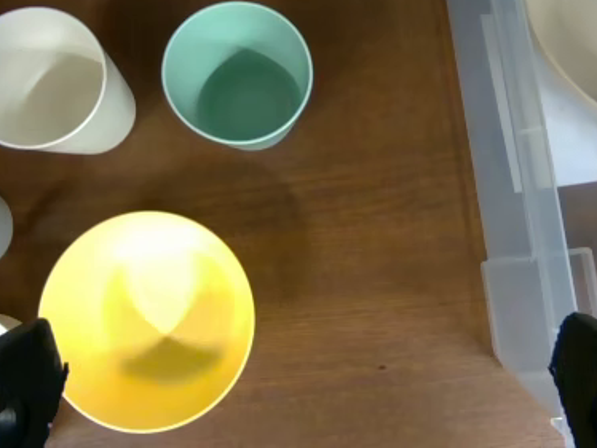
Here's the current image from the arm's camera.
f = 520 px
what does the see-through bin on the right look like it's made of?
It looks like clear plastic.
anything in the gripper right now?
No, the gripper is open and isn't holding anything.
Left or right: which way must the jaws travel to line up with the yellow bowl at pixel 146,321?
left
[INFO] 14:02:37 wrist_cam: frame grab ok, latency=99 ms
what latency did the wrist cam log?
99 ms
If the gripper moves 130 mm in the direction it points, is it still short of the mint cup at pixel 238,75, or not? Reply YES or NO.
YES
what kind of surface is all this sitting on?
It's a brown wooden surface, probably a tabletop.
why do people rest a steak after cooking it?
Resting helps the meat hold on to its juices when it's cut.
